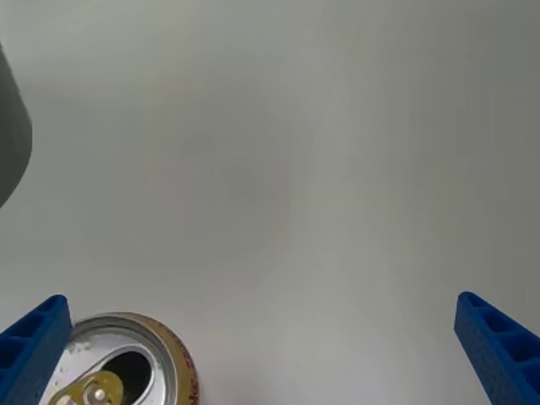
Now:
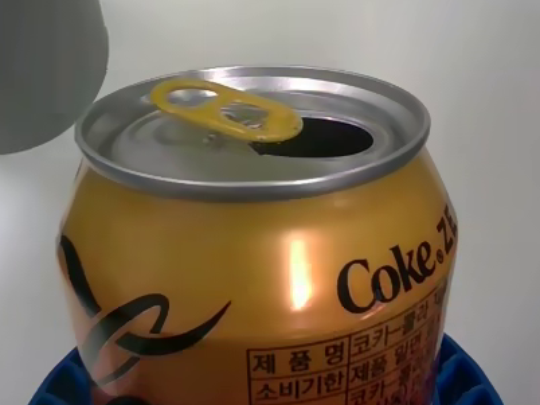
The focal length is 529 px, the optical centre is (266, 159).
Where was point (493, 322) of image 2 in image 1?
[506, 262]
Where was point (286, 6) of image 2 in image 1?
[197, 44]
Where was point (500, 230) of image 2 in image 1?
[472, 175]
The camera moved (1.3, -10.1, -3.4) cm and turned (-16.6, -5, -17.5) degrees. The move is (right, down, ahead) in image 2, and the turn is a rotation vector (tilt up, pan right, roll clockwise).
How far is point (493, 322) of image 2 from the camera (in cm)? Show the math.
Match in image 1: (506, 262)
Lens distortion: small
With the camera's turn undone = (506, 262) rotated by (16.6, 5, 17.5) degrees = (534, 186)
Disparity in y = 186 − 322 = -136 px
Pixels from centre = 186 − 159 = 27 px
Depth = (focal length × move down − pixels from centre × move ahead) / disparity = (529 × (-10.1) − 27 × (-3.4)) / (-136) = (-5342.9 − (-91.8)) / (-136) = -5251.1 / (-136) = 38.6 cm
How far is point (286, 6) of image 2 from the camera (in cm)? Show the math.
Match in image 1: (197, 44)
Lens distortion: small
With the camera's turn undone = (197, 44) rotated by (16.6, 5, 17.5) degrees = (305, -140)
Disparity in y = -140 − 6 = -146 px
Pixels from centre = -140 − 159 = -299 px
Depth = (focal length × move down − pixels from centre × move ahead) / disparity = (529 × (-10.1) − (-299) × (-3.4)) / (-146) = (-5342.9 − 1016.6) / (-146) = -6359.5 / (-146) = 43.6 cm
